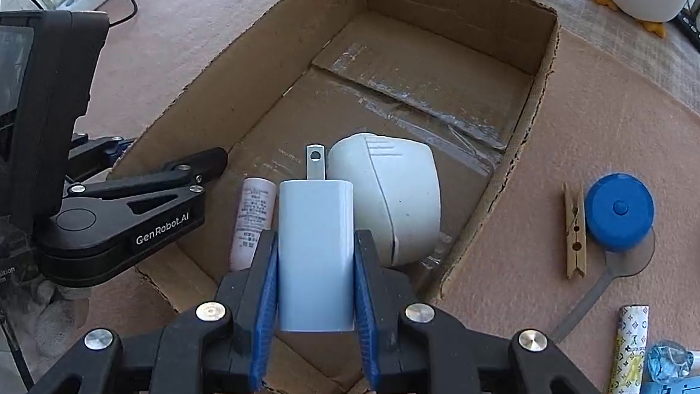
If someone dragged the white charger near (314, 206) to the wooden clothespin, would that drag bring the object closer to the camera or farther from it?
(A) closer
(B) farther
(B) farther
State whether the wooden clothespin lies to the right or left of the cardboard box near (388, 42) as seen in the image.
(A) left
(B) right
(B) right
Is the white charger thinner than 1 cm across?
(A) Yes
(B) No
(B) No
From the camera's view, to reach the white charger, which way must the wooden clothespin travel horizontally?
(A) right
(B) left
(B) left
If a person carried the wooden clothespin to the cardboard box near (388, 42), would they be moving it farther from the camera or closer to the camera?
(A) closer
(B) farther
(B) farther
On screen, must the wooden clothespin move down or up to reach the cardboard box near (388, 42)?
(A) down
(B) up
(B) up
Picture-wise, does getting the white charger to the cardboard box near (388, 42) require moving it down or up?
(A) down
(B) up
(B) up
